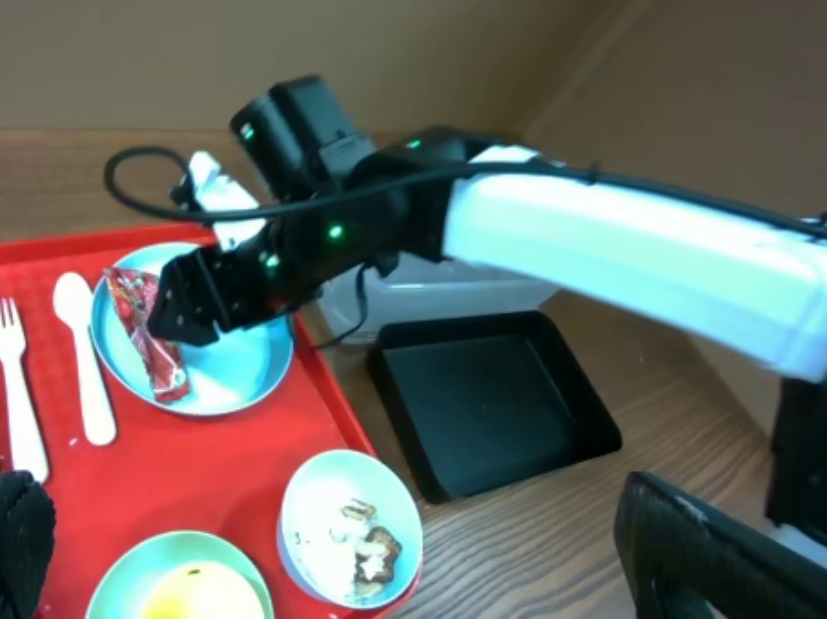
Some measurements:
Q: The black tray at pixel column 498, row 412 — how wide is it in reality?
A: approximately 7.1 inches
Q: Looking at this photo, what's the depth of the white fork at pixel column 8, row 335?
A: approximately 18.5 inches
